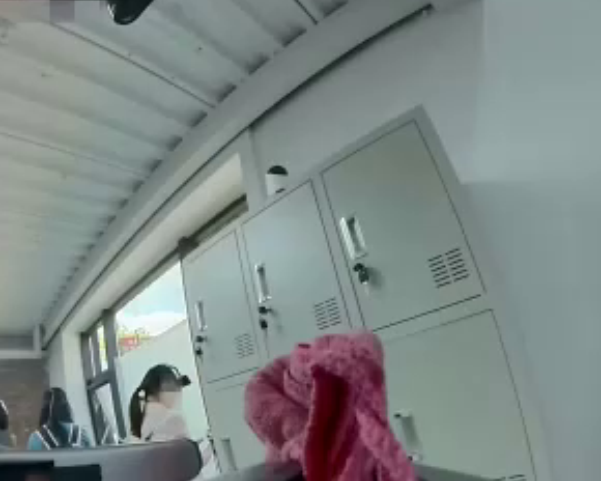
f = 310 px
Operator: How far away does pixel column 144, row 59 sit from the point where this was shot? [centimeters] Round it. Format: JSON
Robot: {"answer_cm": 141}
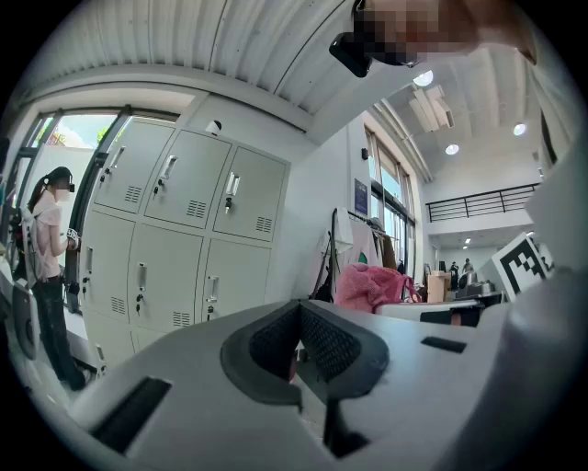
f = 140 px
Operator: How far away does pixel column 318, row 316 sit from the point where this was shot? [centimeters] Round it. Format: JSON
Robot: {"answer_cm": 8}
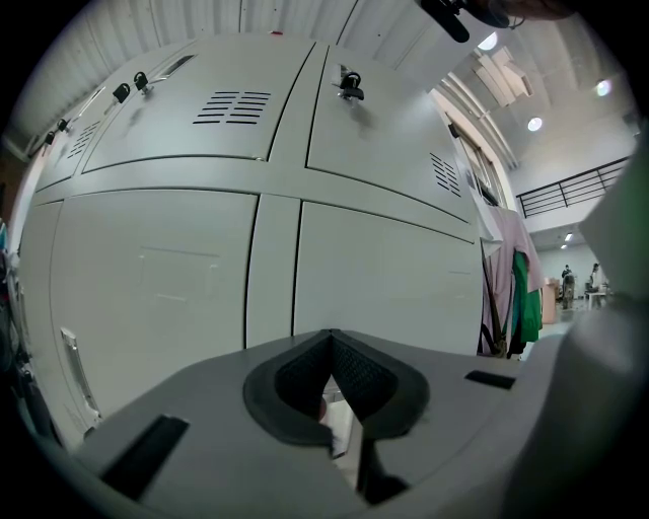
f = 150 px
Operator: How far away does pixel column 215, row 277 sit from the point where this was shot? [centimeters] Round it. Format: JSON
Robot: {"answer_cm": 9}
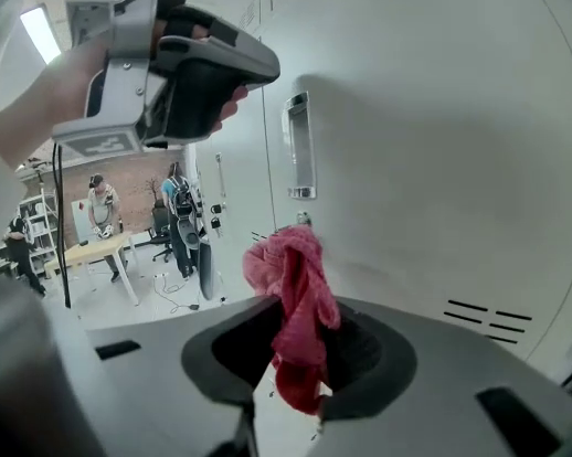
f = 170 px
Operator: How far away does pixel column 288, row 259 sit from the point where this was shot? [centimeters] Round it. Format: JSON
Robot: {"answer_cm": 10}
